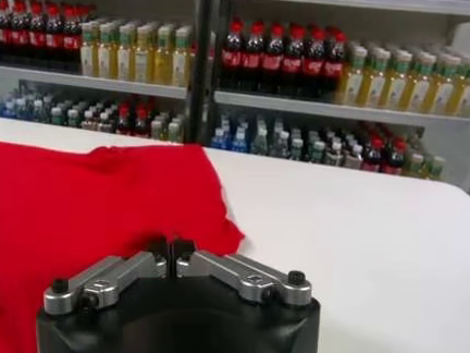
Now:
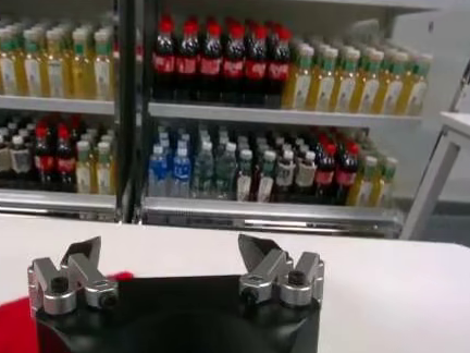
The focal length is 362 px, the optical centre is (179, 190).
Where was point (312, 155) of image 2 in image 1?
[359, 148]
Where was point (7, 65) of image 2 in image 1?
[103, 54]
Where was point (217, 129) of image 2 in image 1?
[273, 120]
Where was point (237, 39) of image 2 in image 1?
[297, 40]
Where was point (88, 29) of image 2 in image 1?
[171, 27]
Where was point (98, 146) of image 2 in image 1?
[169, 126]
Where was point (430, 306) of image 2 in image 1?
[398, 207]
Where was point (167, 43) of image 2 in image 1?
[235, 40]
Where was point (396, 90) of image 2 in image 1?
[446, 92]
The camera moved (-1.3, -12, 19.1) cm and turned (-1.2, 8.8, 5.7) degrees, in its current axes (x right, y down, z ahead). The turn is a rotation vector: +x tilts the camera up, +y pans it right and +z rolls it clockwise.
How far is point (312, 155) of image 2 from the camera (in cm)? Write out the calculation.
Match in image 1: (359, 148)
Lens distortion: small
Corrected for the turn = (359, 148) rotated by (1.2, -8.8, -5.7) degrees = (290, 129)
Parallax in y = 129 - 155 = -26 px
Pixels from centre = 129 - 190 = -61 px
Depth = (focal length · move down - pixels from centre · move ahead) / parallax = (362 · (-12) - (-61) · 19.1) / (-26) = (-4344 - (-1165.1)) / (-26) = -3178.9 / (-26) = 122.3 cm
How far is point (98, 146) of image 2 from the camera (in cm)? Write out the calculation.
Match in image 1: (169, 126)
Lens distortion: small
Corrected for the turn = (169, 126) rotated by (1.2, -8.8, -5.7) degrees = (106, 121)
Parallax in y = 121 - 146 = -25 px
Pixels from centre = 121 - 190 = -69 px
Depth = (focal length · move down - pixels from centre · move ahead) / parallax = (362 · (-12) - (-69) · 19.1) / (-25) = (-4344 - (-1317.9)) / (-25) = -3026.1 / (-25) = 121.0 cm
